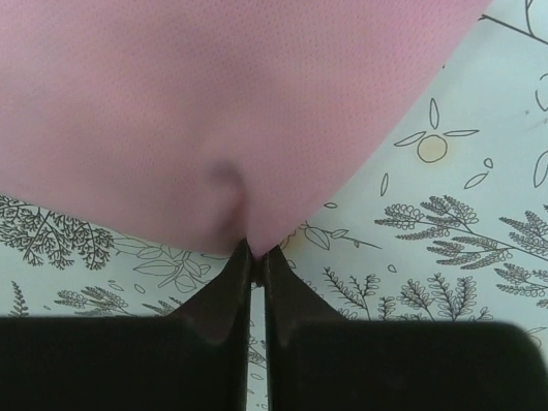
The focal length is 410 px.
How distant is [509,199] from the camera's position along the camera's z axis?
134 mm

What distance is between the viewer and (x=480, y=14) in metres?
0.106

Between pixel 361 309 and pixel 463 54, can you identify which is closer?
pixel 463 54

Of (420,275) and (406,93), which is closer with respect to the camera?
(406,93)

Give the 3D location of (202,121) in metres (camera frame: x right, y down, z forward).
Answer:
(-0.022, -0.026, 0.123)

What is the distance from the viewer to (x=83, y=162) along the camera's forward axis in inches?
5.20

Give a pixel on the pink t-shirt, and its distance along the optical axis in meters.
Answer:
[190, 68], 0.115 meters

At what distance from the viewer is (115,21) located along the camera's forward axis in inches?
4.28

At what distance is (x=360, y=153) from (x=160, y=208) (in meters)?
0.070

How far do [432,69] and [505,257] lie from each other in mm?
76

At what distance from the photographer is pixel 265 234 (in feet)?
0.461

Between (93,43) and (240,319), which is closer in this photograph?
(240,319)

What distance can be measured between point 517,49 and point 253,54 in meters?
0.072

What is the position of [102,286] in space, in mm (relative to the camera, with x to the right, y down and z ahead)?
(-72, 34, 170)

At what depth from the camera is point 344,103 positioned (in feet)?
0.384

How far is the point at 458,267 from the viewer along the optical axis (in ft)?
0.492

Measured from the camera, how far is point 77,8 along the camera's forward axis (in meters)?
0.108
